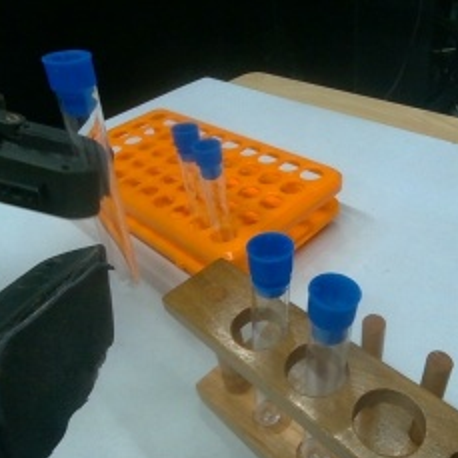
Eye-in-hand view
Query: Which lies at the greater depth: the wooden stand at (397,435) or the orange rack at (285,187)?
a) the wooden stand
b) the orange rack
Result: b
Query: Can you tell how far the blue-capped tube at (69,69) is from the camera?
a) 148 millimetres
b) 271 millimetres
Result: a
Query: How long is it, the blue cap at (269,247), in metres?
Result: 0.022 metres
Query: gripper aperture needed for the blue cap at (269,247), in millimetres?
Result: 14 millimetres
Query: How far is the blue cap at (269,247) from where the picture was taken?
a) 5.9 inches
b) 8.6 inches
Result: a
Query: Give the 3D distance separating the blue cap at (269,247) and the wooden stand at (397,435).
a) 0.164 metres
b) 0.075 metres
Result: b
